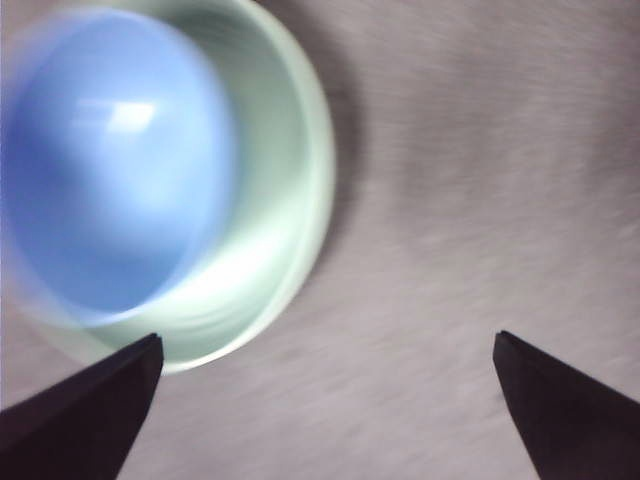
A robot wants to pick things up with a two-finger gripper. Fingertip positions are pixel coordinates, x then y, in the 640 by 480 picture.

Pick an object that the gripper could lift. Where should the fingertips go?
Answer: [[216, 321], [228, 367]]

